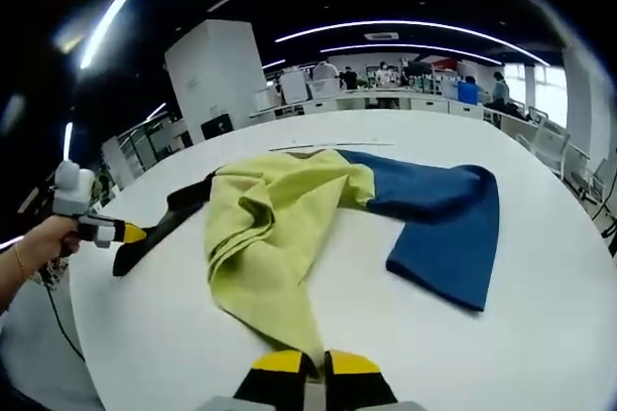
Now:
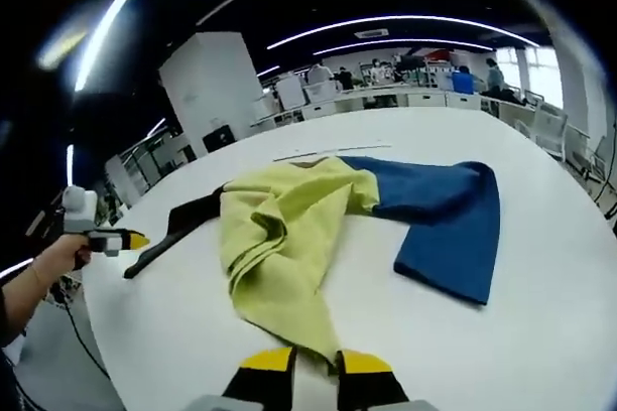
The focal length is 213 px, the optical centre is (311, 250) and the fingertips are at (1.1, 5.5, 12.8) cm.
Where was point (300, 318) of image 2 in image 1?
[281, 310]
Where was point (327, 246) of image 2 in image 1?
[316, 237]
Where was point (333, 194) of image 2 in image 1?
[326, 185]
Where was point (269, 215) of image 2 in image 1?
[257, 200]
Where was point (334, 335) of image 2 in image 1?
[316, 330]
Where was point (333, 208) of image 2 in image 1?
[325, 199]
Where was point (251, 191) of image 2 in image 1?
[242, 176]
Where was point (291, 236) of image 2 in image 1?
[279, 224]
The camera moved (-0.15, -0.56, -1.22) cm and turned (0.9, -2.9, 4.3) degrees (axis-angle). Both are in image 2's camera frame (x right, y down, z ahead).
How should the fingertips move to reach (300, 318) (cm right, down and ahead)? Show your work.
In image 1: (281, 310)
Lens distortion: small
Without the rotation = (281, 310) rotated by (-0.9, 2.9, -4.3) degrees = (296, 315)
Disparity in x = 296 - 300 = -4 px, too small to triangulate
Estimated depth ≈ 14.8 cm
Right of the camera ≈ -0.7 cm
Down from the camera ≈ 4.9 cm
From the fingertips = (right, down, depth) - fingertips = (-0.7, 4.9, 14.8) - (1.1, 5.5, 12.8) = (-1.8, -0.6, 2.0) cm
Between the fingers? no
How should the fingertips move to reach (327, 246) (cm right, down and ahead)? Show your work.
In image 1: (316, 237)
Lens distortion: small
Without the rotation = (316, 237) rotated by (-0.9, 2.9, -4.3) degrees = (326, 240)
Disparity in y = 240 - 246 = -6 px, too small to triangulate
Estimated depth ≈ 20.1 cm
Right of the camera = (x - centre x) * depth / focal length = (327 - 311) * 20.1 / 213 = 1.5 cm
Down from the camera = (y - centre y) * depth / focal length = (246 - 250) * 20.1 / 213 = -0.4 cm
From the fingertips = (right, down, depth) - fingertips = (1.5, -0.4, 20.1) - (1.1, 5.5, 12.8) = (0.4, -5.9, 7.3) cm
Between the fingers? no
